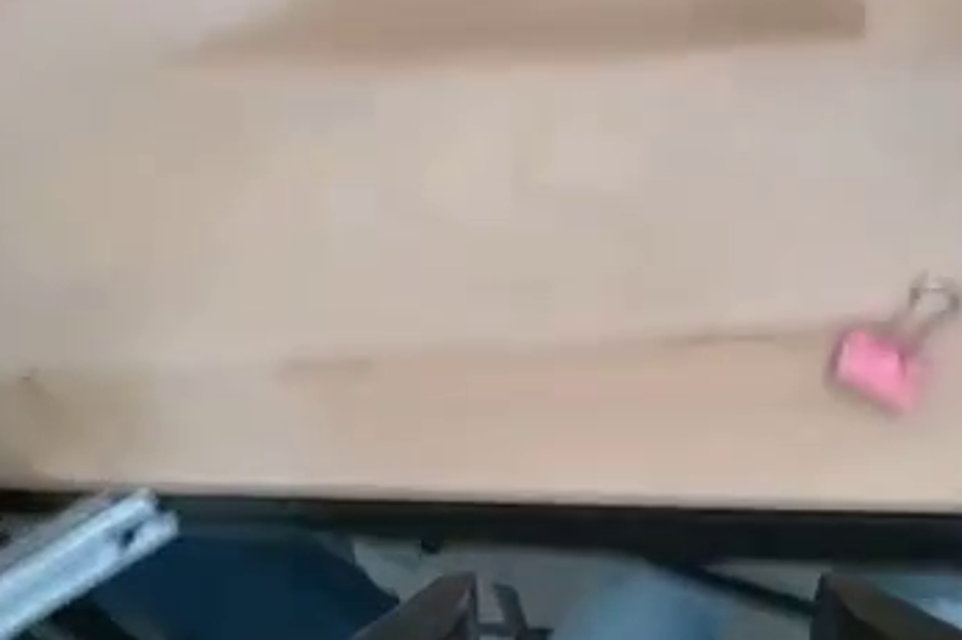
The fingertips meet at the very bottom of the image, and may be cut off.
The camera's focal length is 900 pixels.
Relative to the hand, does the small pink binder clip at column 882, row 364 fall on the left or right?

right

Forward distance along the gripper's axis, fingertips to the small pink binder clip at column 882, row 364, in cm?

6.8 centimetres

Gripper-frame vertical error to the small pink binder clip at column 882, row 364, in cm?

up by 1.3 centimetres

